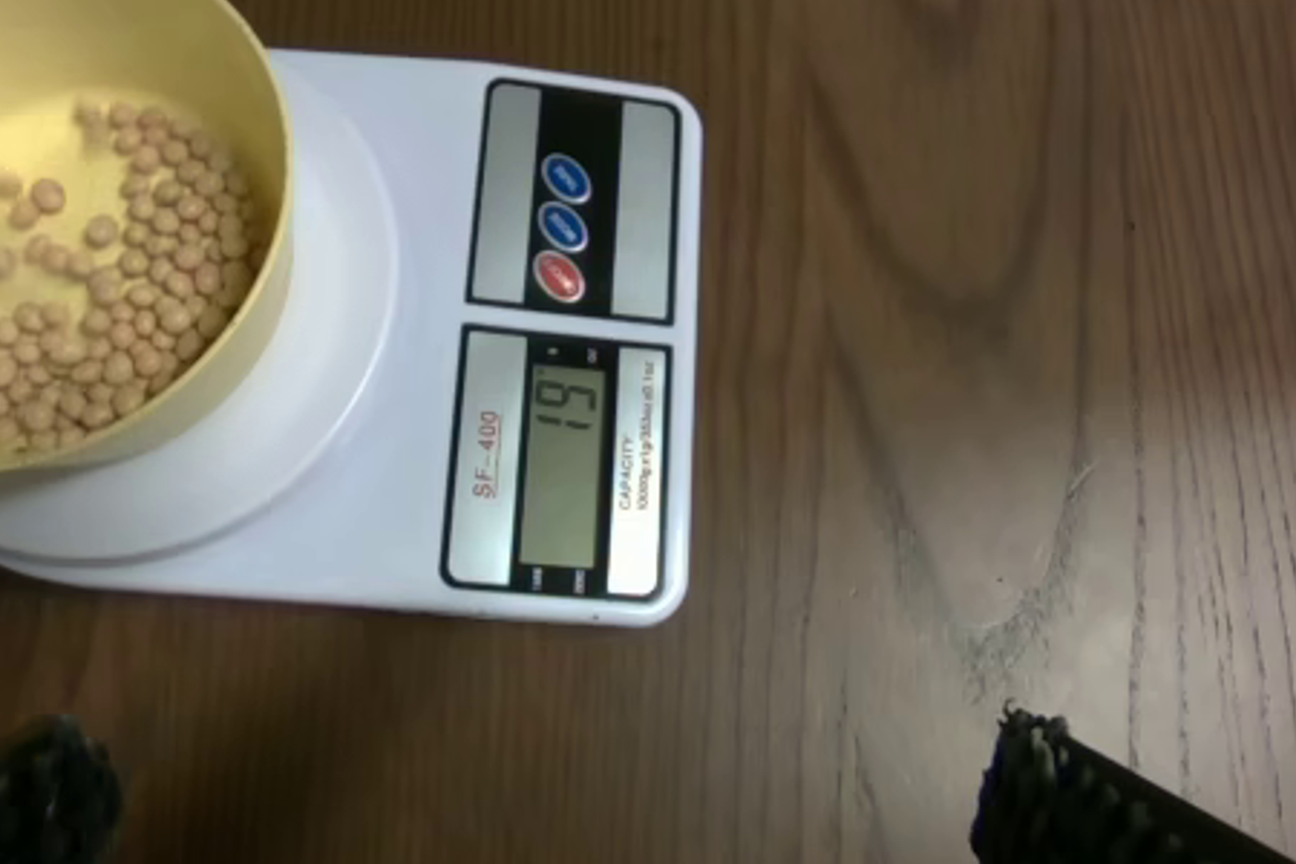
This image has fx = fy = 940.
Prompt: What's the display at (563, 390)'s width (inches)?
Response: 0.7 in

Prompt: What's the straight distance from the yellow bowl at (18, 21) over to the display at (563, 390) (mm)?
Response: 154 mm

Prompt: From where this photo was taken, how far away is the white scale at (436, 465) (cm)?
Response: 23.6 cm

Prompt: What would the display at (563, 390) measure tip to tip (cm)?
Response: 5.1 cm

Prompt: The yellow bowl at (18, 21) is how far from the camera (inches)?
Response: 8.4 in

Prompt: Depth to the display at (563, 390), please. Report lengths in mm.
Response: 244 mm

